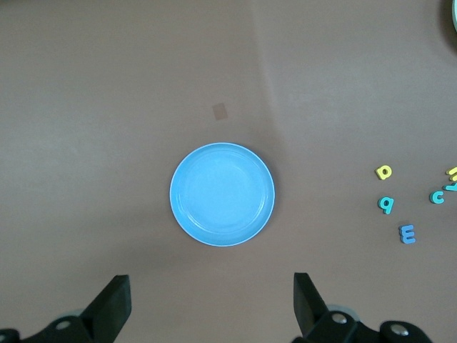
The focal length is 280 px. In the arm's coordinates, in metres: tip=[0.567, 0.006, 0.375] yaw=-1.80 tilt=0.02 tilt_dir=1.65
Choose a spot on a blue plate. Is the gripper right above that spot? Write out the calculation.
Blue plate: at (221, 194)
Where the gripper would land: (229, 188)
Offset right in the picture ~ -0.016 m
Offset up in the picture ~ -0.013 m
Picture right, in the arm's axes = (cos(yaw), sin(yaw)) = (cos(-1.80), sin(-1.80)) = (-0.227, -0.974)
Picture up, in the arm's axes = (-sin(yaw), cos(yaw)) = (0.974, -0.227)
Move = offset right * picture right + offset up * picture up = -0.016 * (-0.227, -0.974) + (-0.013) * (0.974, -0.227) = (-0.009, 0.019) m
Goal = tip + move = (0.567, 0.006) + (-0.009, 0.019) = (0.558, 0.025) m
Length of the move = sqrt((-0.009)**2 + 0.019**2) = 0.021 m
Lined up (within 0.02 m)? 0.021 >= 0.02, so no
